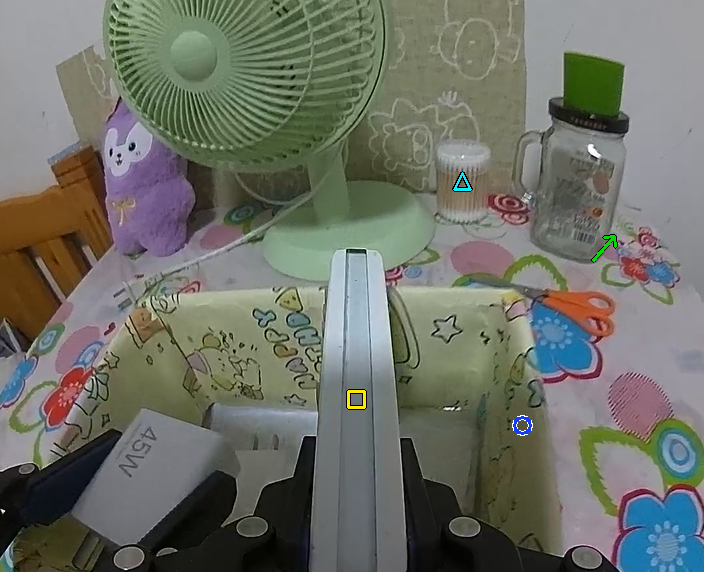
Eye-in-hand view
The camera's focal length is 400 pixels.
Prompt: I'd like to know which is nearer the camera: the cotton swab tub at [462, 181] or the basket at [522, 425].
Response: the basket

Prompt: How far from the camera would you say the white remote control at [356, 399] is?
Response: 9.8 centimeters

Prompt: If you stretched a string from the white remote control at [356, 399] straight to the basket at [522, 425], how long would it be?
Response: 6.5 centimeters

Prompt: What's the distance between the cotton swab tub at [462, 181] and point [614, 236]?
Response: 17.7 centimeters

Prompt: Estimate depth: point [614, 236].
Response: 36.1 centimeters

